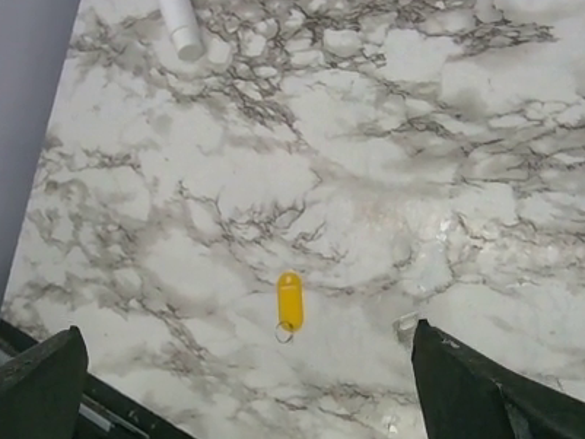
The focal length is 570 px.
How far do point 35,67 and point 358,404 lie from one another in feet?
1.881

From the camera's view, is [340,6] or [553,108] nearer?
[553,108]

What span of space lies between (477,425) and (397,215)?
340 millimetres

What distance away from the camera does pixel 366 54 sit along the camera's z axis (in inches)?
18.80

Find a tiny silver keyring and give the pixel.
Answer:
(285, 334)

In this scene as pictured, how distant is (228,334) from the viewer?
1.646 feet

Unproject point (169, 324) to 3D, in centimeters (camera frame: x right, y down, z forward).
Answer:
(-11.8, 10.1, 54.2)

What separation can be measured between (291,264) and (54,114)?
400 millimetres

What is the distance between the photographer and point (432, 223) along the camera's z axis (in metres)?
0.422

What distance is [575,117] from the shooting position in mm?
384

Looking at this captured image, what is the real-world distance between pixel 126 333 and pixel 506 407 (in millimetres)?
529

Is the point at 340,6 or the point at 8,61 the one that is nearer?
the point at 340,6

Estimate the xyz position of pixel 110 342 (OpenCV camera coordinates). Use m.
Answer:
(-0.190, 0.127, 0.582)

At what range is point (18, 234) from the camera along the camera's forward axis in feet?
2.430

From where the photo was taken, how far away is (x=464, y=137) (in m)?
0.421

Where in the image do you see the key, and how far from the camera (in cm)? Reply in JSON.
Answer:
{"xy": [403, 330], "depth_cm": 41.9}

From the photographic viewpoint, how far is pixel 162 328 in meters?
0.545

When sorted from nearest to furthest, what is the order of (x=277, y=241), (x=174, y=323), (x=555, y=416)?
1. (x=555, y=416)
2. (x=277, y=241)
3. (x=174, y=323)

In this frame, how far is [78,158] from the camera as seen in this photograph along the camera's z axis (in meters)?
0.660
